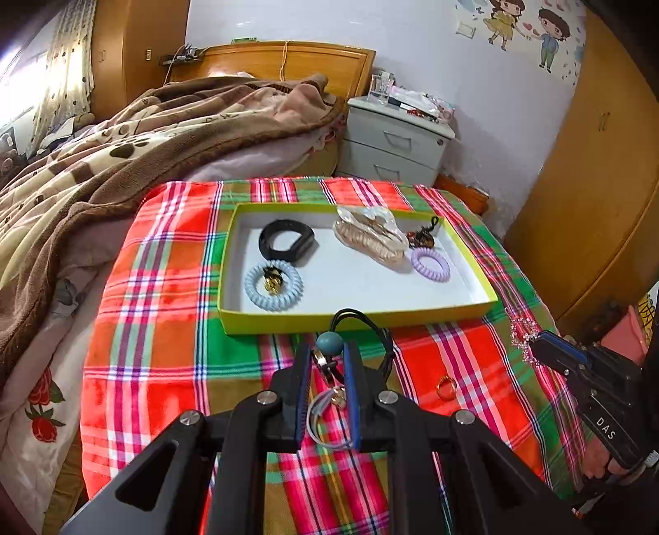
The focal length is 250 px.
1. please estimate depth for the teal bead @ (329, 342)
That's 0.121 m.
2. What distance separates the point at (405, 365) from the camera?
0.205 m.
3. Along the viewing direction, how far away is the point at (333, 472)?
The camera is 0.142 m from the point at (333, 472).
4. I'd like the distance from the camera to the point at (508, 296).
The depth is 0.290 m.
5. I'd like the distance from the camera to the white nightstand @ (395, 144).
About 0.809 m.
